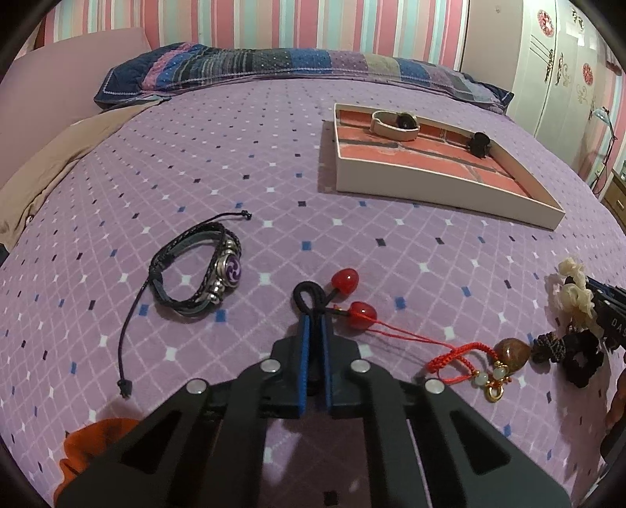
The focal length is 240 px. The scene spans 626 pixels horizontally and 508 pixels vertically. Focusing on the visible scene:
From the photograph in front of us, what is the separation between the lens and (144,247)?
0.516 ft

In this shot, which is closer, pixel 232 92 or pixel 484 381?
pixel 484 381

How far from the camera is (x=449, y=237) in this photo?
0.182 metres

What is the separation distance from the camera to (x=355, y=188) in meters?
0.212

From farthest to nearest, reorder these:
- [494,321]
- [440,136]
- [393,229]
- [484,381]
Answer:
[440,136], [393,229], [494,321], [484,381]

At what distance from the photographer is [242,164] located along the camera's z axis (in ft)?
0.818

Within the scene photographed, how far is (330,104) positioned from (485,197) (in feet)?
1.300

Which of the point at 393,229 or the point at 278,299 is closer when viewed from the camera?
the point at 278,299

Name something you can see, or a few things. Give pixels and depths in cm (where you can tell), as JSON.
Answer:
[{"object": "black scrunchie", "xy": [578, 358]}, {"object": "purple charm", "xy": [229, 270], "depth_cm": 13.2}, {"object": "amber stone", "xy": [513, 355]}]

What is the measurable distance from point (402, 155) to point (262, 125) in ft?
0.767

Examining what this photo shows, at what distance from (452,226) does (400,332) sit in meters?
0.126

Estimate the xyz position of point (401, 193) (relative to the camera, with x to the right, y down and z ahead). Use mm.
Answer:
(83, -59, 210)

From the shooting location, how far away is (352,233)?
17.8 cm

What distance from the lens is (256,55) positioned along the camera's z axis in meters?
0.740

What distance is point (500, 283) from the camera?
150 mm

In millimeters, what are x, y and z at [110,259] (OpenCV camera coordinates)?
(-168, 2, 147)

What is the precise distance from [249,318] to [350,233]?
0.095 meters

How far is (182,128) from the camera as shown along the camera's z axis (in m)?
0.363
